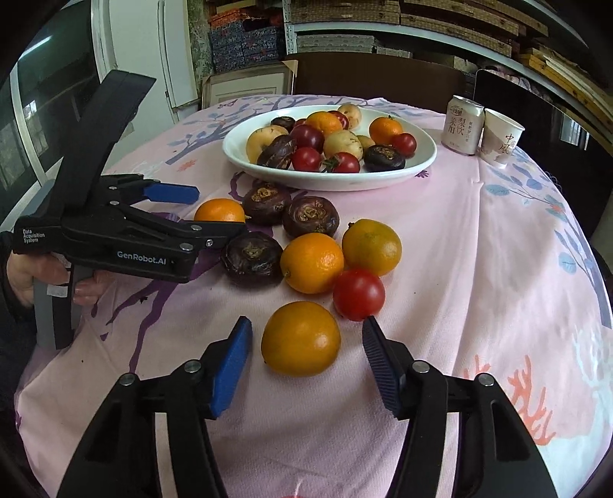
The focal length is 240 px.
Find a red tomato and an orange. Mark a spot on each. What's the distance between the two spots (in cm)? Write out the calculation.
Red tomato: pixel (358, 296), depth: about 11.7 cm
Orange: pixel (301, 339), depth: about 9.8 cm
Offset across the image: about 3.3 cm
Depth offset = 11.7 - 9.8 = 1.9 cm
Distance = sqrt(offset across the image^2 + depth offset^2) = sqrt(3.3^2 + 1.9^2) = 3.8 cm
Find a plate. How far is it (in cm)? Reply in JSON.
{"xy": [333, 182], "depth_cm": 17.7}
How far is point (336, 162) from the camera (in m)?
0.19
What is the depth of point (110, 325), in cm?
13.2
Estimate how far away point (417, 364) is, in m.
0.07
